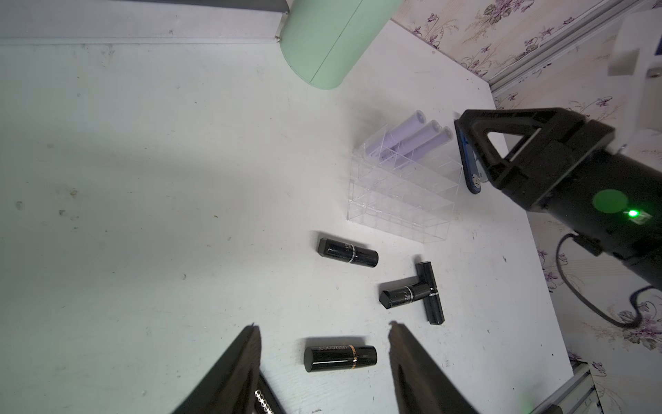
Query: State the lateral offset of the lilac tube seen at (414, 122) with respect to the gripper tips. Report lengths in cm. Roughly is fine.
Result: 9 cm right
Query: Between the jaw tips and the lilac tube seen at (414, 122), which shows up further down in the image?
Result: the jaw tips
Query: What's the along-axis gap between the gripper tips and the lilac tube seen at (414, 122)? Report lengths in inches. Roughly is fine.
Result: about 8 in
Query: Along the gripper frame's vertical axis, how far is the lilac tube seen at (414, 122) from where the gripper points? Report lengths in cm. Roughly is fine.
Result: 5 cm up
